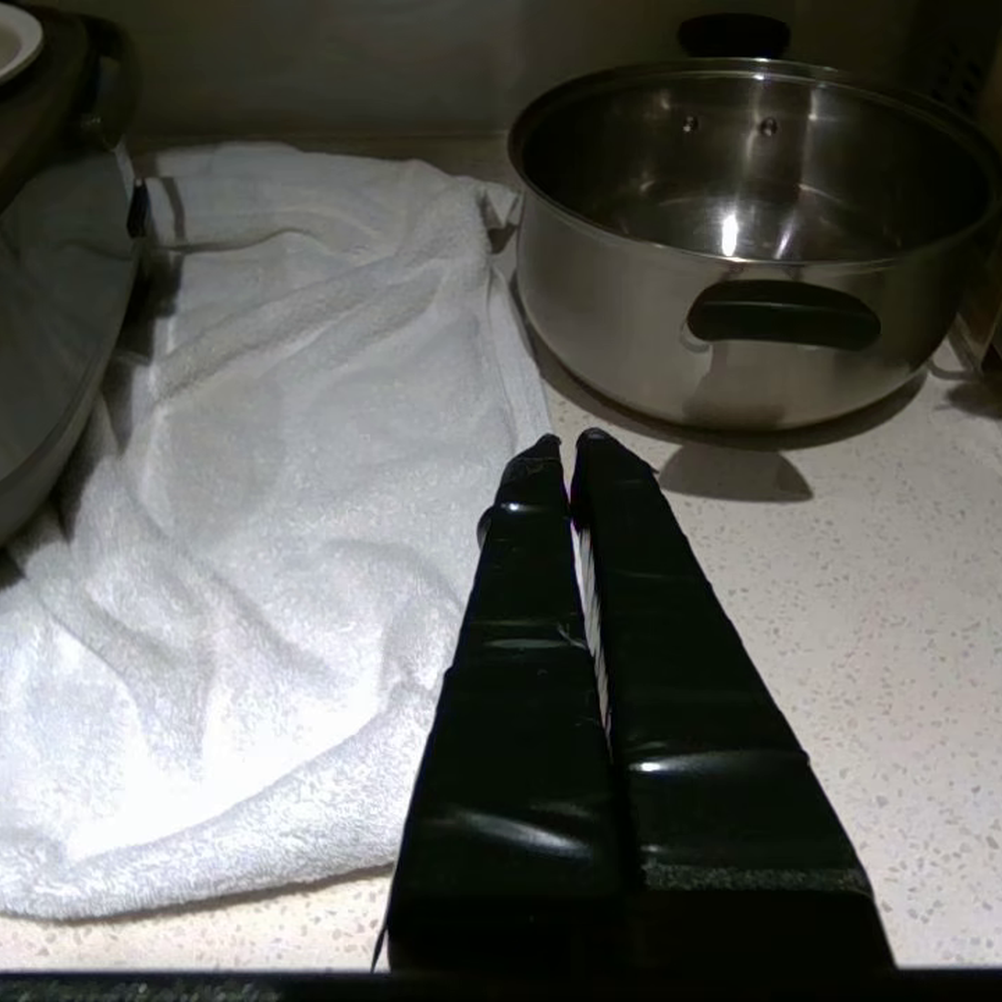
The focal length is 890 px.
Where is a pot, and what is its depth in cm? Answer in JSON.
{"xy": [766, 199], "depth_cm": 56.3}
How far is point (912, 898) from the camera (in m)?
0.311
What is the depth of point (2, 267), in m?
0.329
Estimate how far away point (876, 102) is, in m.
0.521
